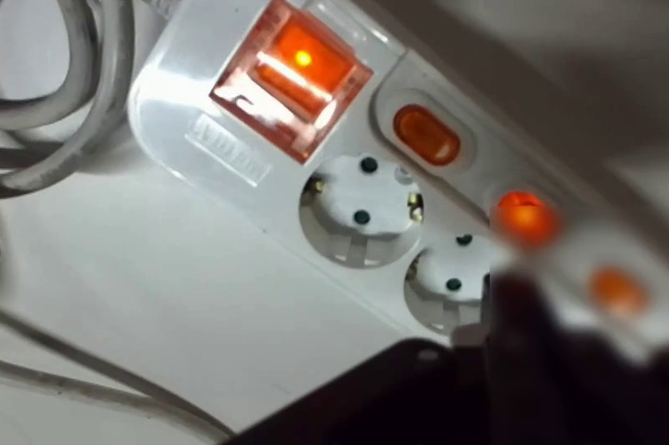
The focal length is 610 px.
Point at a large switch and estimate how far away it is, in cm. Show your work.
Location: (306, 65)
Edge pixels: (253, 128), (328, 28)
Apparent size = √((328 − 253)² + (128 − 28)²) = 125 px
True size ≈ 3.6 cm
Depth = focal length × true size / apparent size = 610 × 3.6 / 125 = 17.6 cm
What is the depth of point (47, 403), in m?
0.278
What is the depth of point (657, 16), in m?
0.201
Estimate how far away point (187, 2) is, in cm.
16.2
